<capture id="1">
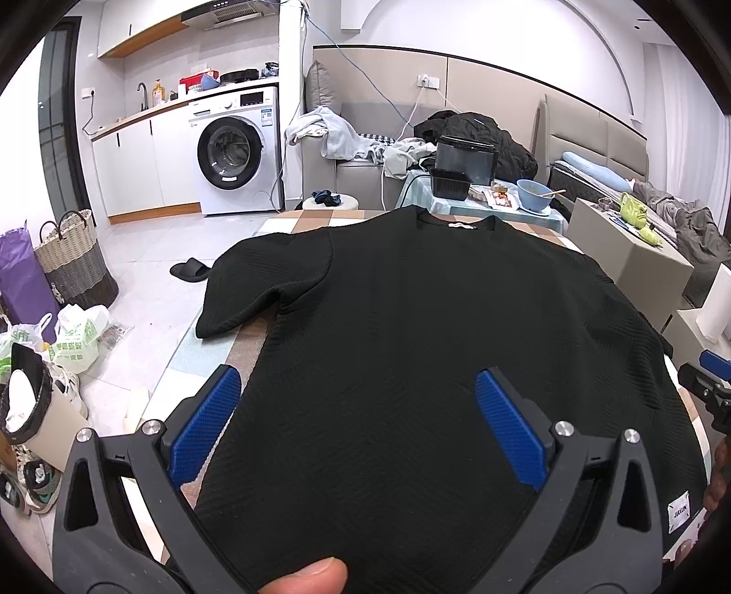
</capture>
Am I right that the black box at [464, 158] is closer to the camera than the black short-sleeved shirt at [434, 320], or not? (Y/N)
N
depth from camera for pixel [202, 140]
I'd say 178.2 cm.
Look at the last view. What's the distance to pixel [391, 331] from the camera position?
Looks like 35.2 cm.
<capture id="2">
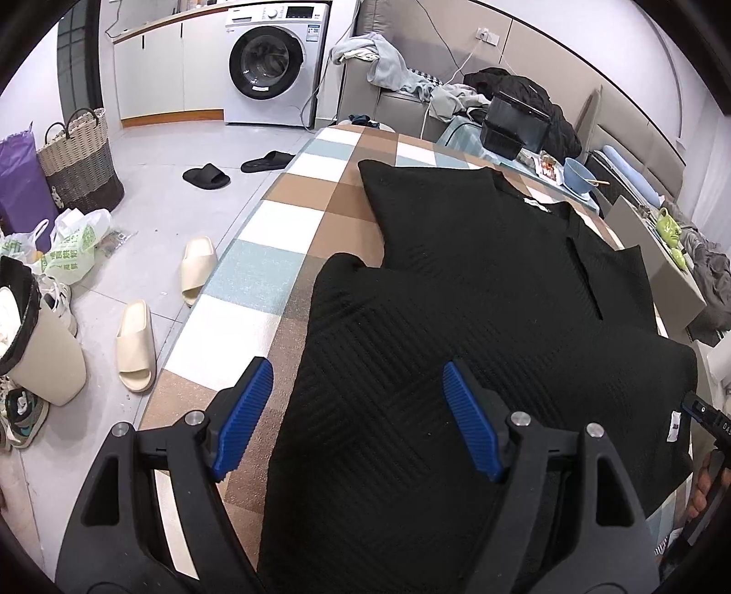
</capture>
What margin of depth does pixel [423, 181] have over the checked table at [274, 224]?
9.5 cm behind.
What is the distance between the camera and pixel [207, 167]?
Maybe 119.8 cm.
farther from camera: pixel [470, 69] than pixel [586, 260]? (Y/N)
Y
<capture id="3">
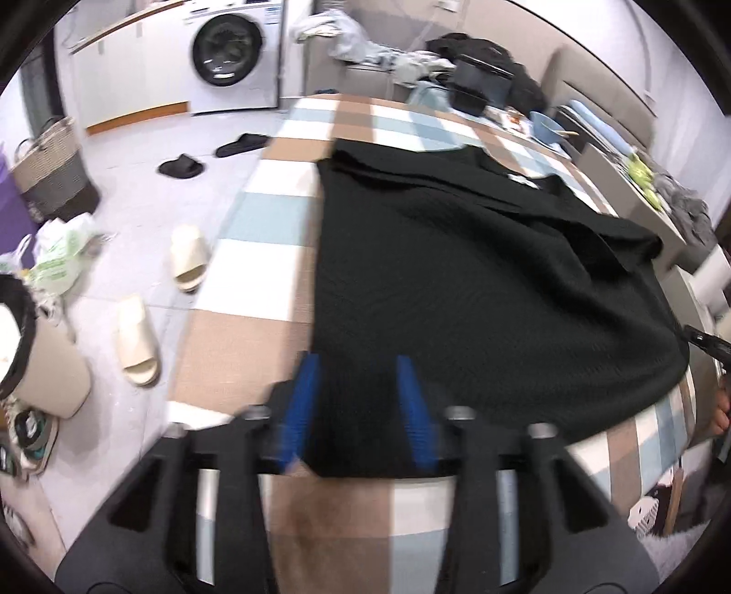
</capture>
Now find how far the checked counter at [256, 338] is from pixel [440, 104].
Around 123.5 cm.
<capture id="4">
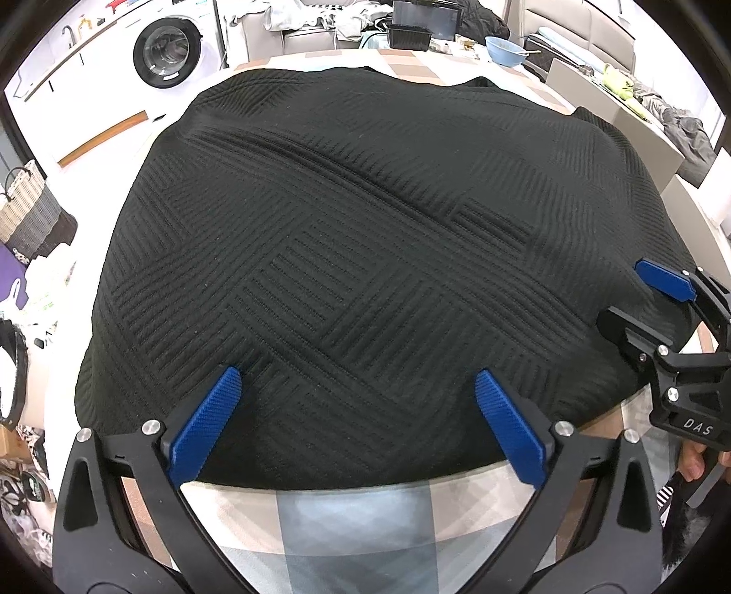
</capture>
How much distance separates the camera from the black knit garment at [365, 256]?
About 13.9 cm.
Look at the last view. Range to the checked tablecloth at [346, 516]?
I'd estimate 9.1 cm.
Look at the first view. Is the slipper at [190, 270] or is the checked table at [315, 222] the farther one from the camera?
It's the slipper.
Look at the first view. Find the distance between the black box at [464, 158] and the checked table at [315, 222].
My estimate is 93.7 cm.
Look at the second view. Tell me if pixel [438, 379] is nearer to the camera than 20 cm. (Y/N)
Y
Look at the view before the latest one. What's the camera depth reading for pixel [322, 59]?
Depth: 118.7 cm.
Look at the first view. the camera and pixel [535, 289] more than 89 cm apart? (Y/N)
N
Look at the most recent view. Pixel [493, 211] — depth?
Looks like 15.5 cm.
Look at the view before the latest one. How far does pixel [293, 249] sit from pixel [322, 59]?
~158.5 cm
